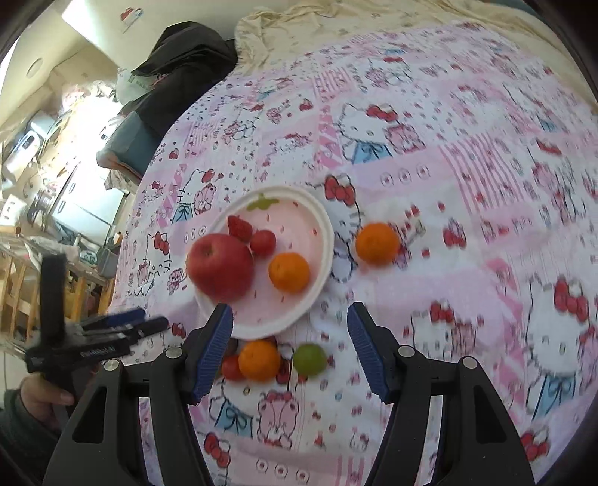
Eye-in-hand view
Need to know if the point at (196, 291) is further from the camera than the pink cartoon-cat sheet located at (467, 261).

Yes

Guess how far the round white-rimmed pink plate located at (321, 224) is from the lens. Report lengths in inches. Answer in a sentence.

Along the camera's viewing axis, the round white-rimmed pink plate located at (321, 224) is 10.0 in out.

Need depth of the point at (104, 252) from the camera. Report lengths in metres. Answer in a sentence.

Relative to the camera, the point at (104, 252) sits at a depth of 1.344 m.

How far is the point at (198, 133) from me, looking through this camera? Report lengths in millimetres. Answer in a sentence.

In camera coordinates, the point at (198, 133) has a depth of 488 mm.

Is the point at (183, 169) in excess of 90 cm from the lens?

No

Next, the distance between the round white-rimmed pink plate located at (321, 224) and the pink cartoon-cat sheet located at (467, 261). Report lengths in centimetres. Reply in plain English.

Straight-line distance, the round white-rimmed pink plate located at (321, 224) to the pink cartoon-cat sheet located at (467, 261): 16.2 cm.

